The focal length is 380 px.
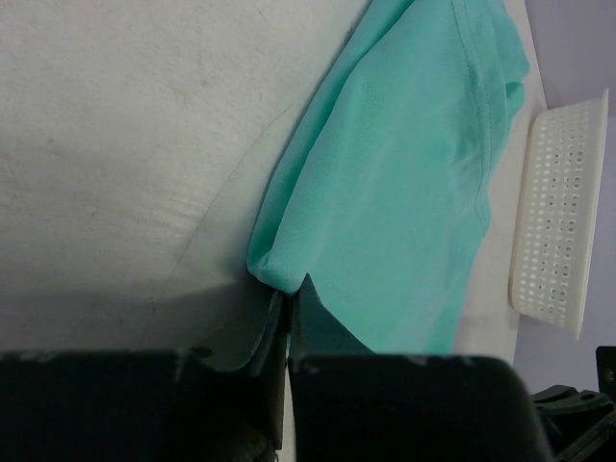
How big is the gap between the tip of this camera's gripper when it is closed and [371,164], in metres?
0.067

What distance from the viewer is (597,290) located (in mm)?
654

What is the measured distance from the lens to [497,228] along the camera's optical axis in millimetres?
452

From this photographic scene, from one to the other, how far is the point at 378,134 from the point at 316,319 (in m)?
0.110

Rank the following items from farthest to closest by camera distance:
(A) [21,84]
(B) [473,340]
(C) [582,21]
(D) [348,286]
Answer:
(C) [582,21] → (B) [473,340] → (D) [348,286] → (A) [21,84]

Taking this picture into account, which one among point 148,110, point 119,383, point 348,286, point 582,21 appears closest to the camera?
point 119,383

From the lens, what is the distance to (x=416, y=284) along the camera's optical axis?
23.4 centimetres

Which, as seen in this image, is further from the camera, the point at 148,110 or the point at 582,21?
the point at 582,21

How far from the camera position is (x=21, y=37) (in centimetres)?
8.1

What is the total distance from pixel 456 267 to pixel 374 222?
12.9cm

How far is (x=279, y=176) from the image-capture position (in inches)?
5.67

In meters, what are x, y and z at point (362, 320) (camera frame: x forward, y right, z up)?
(0.189, 0.028, -0.042)

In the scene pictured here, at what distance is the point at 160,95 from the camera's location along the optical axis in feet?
0.350

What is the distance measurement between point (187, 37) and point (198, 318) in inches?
3.43

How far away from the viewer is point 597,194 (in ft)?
1.555

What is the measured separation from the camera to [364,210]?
180mm

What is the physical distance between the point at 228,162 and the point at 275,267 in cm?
3.9

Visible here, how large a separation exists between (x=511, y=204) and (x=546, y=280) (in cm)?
11.1

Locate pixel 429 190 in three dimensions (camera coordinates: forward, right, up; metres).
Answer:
(0.234, 0.077, 0.028)

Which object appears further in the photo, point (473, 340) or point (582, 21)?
point (582, 21)

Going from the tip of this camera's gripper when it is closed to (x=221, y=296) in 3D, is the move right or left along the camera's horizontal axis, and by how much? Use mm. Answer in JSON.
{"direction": "left", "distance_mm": 24}

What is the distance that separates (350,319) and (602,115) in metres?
0.508

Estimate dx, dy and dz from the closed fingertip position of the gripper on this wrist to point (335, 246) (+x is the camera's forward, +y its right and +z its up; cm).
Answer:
(1.7, 1.8, 1.2)

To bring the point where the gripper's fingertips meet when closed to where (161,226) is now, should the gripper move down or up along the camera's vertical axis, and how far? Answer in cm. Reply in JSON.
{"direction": "up", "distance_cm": 2.0}

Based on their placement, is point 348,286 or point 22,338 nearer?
point 22,338

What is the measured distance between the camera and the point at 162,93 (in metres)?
0.107

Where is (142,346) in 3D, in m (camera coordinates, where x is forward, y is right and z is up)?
(0.110, -0.048, -0.033)
